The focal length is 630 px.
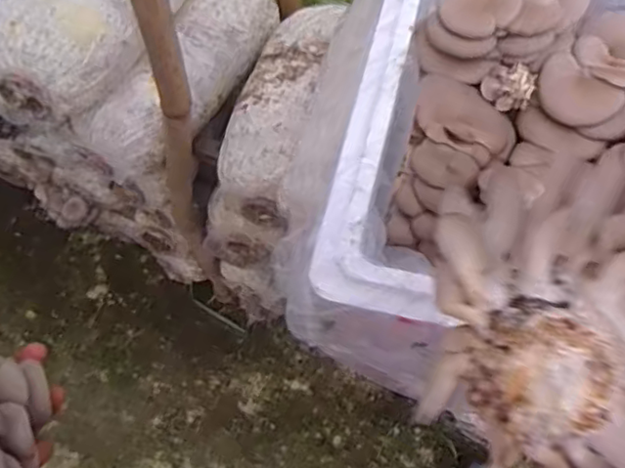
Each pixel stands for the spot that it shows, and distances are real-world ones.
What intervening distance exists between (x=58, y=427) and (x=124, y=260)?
38.4 cm

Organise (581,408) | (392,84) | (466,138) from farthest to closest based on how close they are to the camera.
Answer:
1. (466,138)
2. (392,84)
3. (581,408)

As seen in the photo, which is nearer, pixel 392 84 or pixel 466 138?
pixel 392 84

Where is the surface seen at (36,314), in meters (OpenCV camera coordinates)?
(-0.633, 0.184, 1.443)

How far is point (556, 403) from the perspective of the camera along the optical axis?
22.0cm

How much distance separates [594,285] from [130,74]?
68.1 cm

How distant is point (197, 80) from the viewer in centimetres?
83.4

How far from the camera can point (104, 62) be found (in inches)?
29.15

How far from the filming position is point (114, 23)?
29.38 inches

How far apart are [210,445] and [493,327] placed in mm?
1198

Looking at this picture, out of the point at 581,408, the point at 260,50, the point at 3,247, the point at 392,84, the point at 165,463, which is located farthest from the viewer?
the point at 3,247

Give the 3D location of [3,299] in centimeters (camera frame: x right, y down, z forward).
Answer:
(-71.4, 15.2, 145.2)

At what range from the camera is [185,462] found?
131.0 cm

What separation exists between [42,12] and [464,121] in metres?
0.50

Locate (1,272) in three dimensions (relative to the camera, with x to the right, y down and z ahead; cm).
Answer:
(-73.2, 9.0, 148.0)

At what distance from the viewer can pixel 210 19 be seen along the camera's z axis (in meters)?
0.85

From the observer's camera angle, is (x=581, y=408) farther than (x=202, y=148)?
No

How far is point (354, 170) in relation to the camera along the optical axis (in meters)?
0.43

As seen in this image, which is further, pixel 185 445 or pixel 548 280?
pixel 185 445

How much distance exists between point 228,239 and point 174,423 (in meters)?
0.61

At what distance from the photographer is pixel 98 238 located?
147.8 cm

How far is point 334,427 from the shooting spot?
131.9 centimetres

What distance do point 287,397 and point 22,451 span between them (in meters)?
0.99
